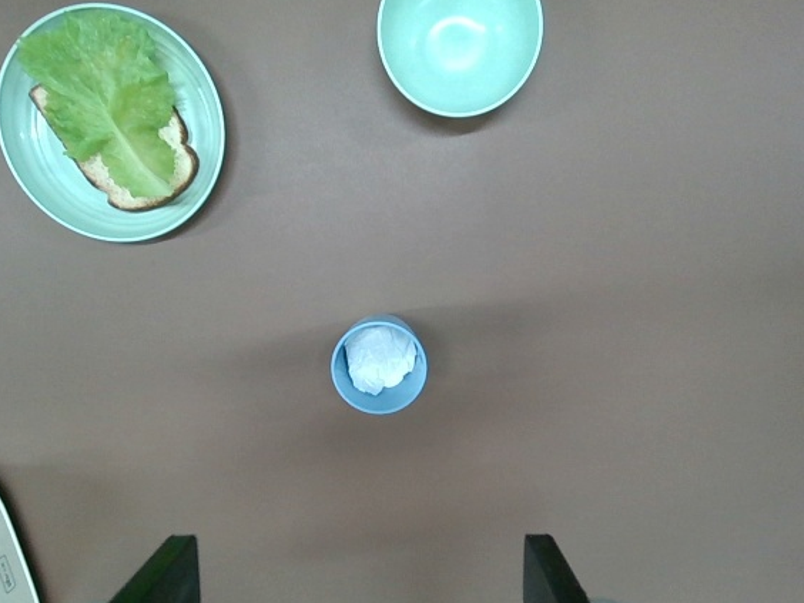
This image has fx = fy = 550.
Question: Give me the fingertip distance to the greyer blue cup at column 398, row 397.
(a) 1.194 meters
(b) 0.177 meters
(c) 0.335 meters
(d) 0.632 meters
Answer: (c)

